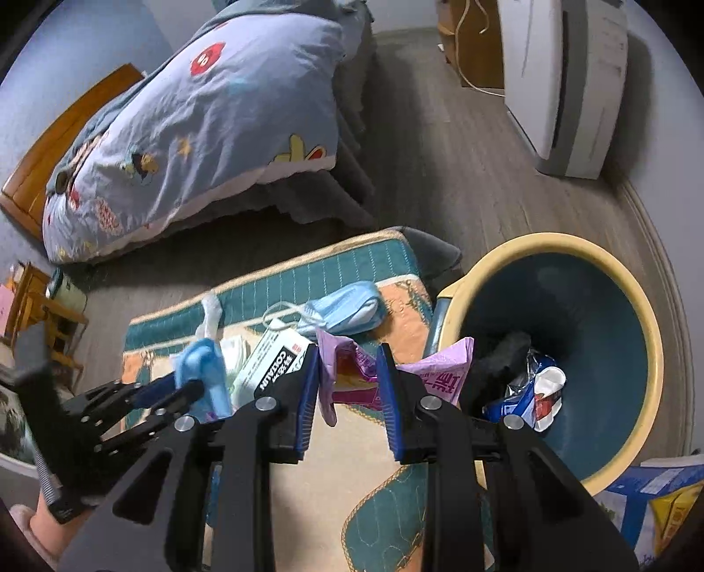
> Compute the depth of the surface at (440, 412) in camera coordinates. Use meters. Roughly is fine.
0.07 meters
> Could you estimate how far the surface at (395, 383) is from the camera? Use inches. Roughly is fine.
4 inches
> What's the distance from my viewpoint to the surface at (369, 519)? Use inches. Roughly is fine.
7 inches
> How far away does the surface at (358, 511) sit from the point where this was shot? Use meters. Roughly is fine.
0.18 meters
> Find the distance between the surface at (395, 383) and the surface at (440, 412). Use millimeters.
22 millimeters
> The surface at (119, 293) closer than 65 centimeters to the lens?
no
